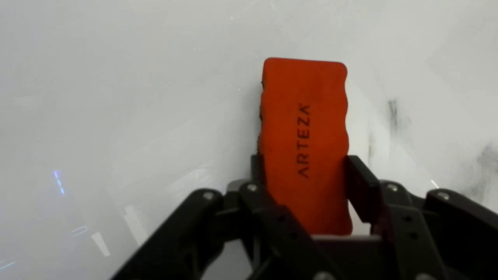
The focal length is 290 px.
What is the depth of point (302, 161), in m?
0.16
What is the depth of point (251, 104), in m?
0.21
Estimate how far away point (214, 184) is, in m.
0.20
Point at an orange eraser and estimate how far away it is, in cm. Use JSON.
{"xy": [305, 128], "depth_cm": 16.7}
